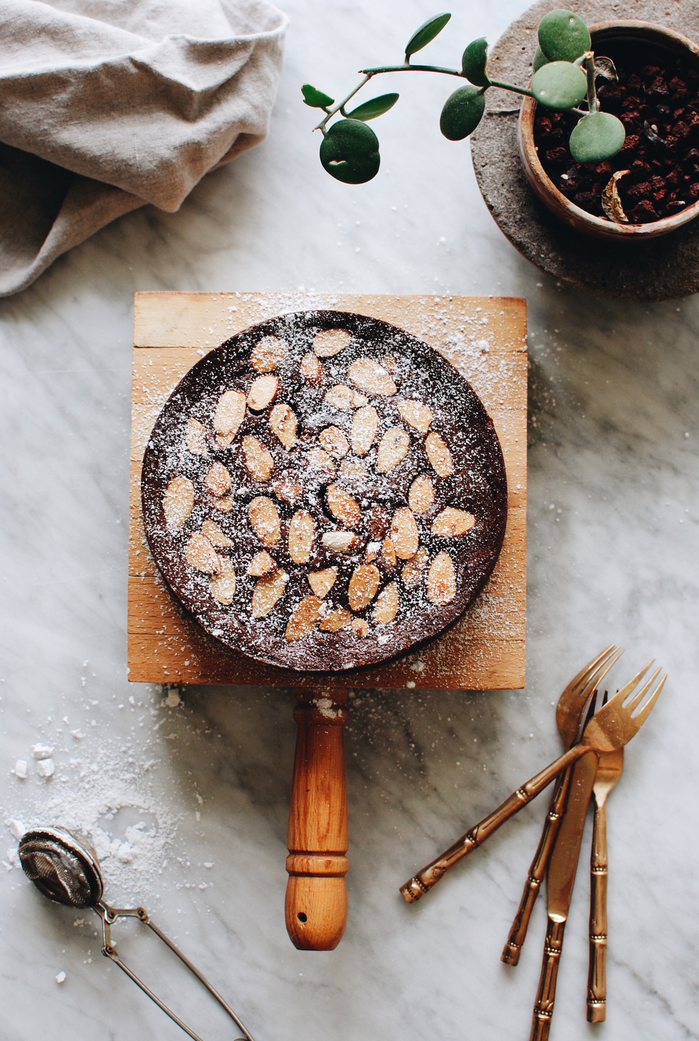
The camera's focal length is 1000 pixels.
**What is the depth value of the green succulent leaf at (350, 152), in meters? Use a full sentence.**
The green succulent leaf at (350, 152) sits 0.419 m from the camera.

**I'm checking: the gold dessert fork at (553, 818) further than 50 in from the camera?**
No.

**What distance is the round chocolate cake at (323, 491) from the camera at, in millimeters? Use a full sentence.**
From the lens, the round chocolate cake at (323, 491) is about 470 mm away.

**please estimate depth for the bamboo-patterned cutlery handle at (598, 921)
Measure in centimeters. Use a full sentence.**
Looking through the camera, the bamboo-patterned cutlery handle at (598, 921) is about 52.1 cm away.

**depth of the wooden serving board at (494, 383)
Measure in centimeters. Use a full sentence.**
The range from the camera to the wooden serving board at (494, 383) is 50.7 cm.

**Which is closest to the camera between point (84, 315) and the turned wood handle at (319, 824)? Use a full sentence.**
Of the turned wood handle at (319, 824) and point (84, 315), the one nearer the lens is the turned wood handle at (319, 824).

